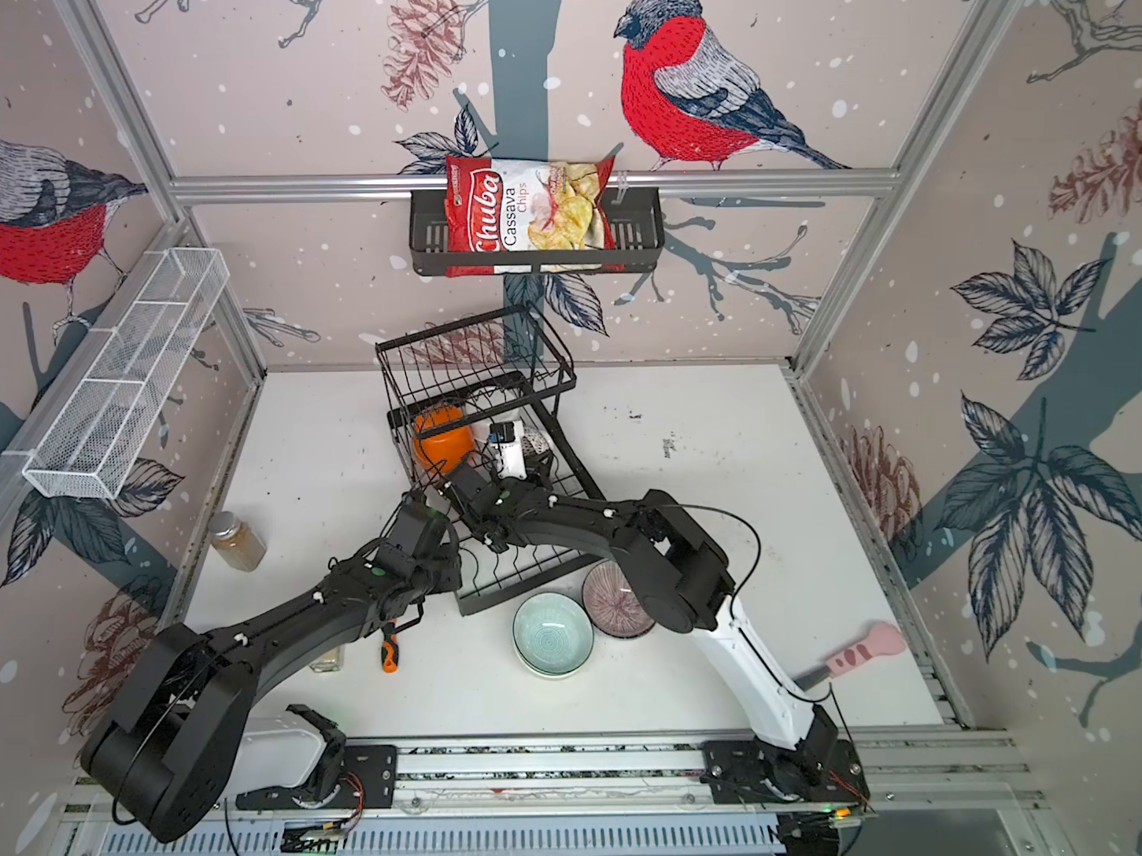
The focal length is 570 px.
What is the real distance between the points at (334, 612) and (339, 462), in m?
0.536
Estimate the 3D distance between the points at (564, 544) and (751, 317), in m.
0.766
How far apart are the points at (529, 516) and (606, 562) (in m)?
0.126
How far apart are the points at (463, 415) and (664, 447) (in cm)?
46.1
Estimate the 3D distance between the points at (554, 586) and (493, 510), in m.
0.227
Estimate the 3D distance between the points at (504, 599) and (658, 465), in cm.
39.5
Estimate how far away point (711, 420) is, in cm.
113.6
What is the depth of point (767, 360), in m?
1.273
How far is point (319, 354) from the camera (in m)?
1.238
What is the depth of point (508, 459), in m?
0.881
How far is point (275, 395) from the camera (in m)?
1.192
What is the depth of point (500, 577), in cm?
90.5
